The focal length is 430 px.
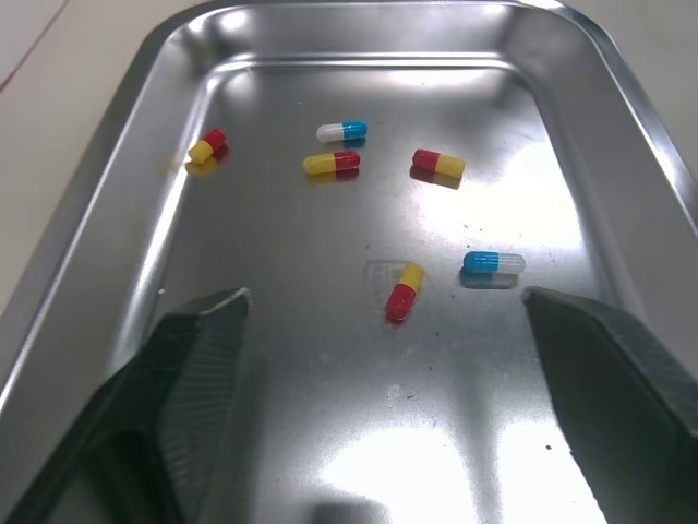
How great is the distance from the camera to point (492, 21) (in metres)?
0.209

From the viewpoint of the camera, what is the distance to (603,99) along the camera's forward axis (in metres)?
0.169

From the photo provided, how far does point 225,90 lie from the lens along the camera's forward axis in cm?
21.1

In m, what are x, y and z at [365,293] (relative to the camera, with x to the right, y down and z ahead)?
(0.005, 0.010, 0.144)

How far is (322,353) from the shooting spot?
0.132m

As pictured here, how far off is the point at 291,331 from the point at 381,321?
0.029m

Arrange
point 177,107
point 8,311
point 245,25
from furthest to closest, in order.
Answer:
1. point 245,25
2. point 177,107
3. point 8,311

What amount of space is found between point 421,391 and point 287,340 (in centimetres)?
4.4

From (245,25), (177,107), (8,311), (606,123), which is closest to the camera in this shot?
(8,311)

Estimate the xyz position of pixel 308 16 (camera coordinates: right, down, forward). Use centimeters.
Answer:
(-2.2, -12.3, 21.2)

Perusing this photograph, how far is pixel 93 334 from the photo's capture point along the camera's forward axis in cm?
12.8

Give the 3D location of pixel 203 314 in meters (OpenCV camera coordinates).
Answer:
(-0.026, 0.009, 0.075)

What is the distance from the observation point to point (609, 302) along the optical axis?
0.450 ft

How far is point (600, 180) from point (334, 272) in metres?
0.104

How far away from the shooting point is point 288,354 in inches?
5.18

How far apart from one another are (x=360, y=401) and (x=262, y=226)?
0.075 m

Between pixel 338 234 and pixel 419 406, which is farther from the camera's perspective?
pixel 338 234

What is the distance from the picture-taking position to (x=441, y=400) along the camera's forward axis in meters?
0.123

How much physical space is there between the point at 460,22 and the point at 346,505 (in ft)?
0.705

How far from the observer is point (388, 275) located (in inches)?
5.82

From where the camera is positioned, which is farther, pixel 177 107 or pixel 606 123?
pixel 177 107

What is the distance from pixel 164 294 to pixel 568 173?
0.158 meters

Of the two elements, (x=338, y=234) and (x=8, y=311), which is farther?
(x=338, y=234)
